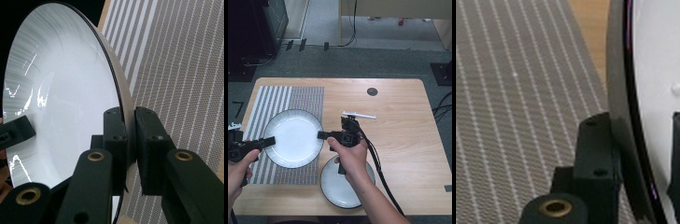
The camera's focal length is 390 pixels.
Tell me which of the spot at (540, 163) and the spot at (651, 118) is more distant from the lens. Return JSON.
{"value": "spot at (540, 163)"}
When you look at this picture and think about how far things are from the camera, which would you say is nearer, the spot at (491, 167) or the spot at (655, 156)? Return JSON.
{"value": "spot at (655, 156)"}
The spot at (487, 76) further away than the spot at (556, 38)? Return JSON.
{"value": false}
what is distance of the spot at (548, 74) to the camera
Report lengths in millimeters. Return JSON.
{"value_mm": 307}
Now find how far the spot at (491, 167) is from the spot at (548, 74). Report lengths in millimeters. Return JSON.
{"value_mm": 93}
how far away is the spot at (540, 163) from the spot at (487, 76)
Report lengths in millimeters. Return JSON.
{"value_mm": 71}
